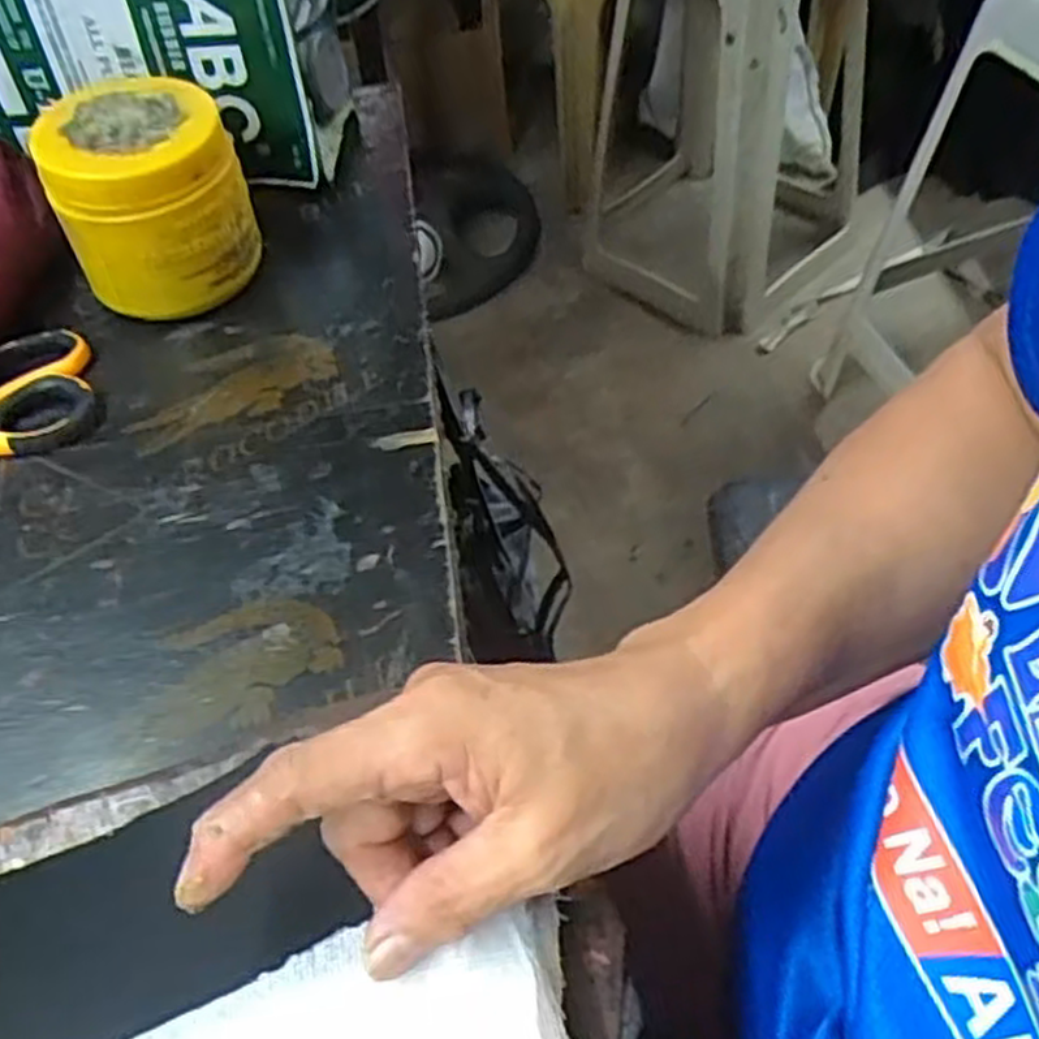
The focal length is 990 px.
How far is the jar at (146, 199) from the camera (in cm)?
51.9
